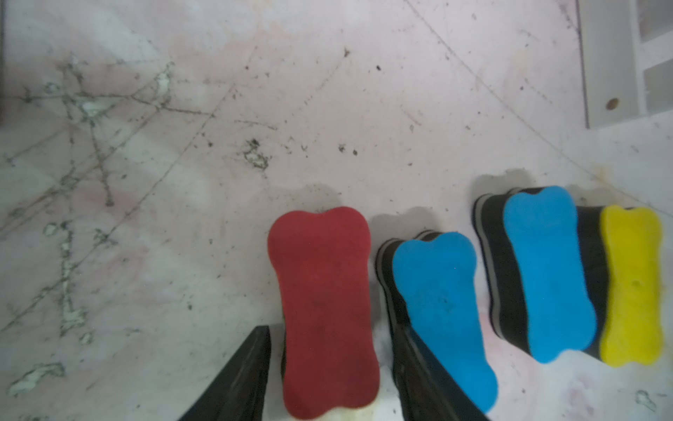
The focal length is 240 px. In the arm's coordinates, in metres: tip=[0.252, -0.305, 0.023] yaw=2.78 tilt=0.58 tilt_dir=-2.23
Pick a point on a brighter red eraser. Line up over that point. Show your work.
Brighter red eraser: at (319, 244)
Spot straight below the gripper: (332, 338)
Error right in the picture ≈ -0.007 m
Error up in the picture ≈ 0.036 m
Picture right, in the arm's axes = (cos(yaw), sin(yaw)) = (cos(2.78), sin(2.78)) = (-0.935, 0.354)
Picture up, in the arm's axes = (-sin(yaw), cos(yaw)) = (-0.354, -0.935)
Move = error right × picture right + error up × picture up = -0.007 × (-0.935, 0.354) + 0.036 × (-0.354, -0.935) = (-0.006, -0.036) m
Goal = tip + move = (0.252, -0.305) + (-0.006, -0.036) = (0.246, -0.341) m
Distance to move = √((-0.006)² + (-0.036)²) = 0.036 m
Lined up already (within 0.02 m)? 0.036 ≥ 0.02, so no
